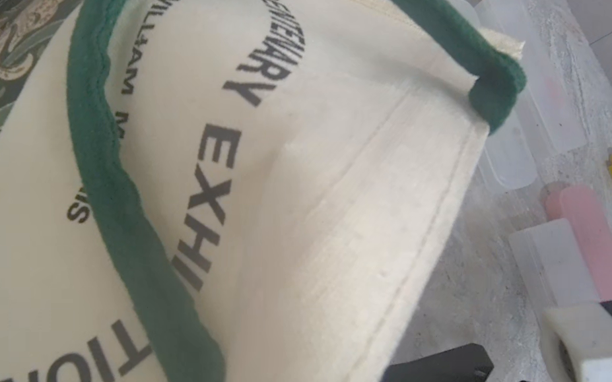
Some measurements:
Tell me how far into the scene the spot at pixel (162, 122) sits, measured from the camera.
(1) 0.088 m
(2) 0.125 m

2

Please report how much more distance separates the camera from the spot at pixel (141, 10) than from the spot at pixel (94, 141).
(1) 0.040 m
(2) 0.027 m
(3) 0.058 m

2

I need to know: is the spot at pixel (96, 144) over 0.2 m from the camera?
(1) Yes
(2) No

2

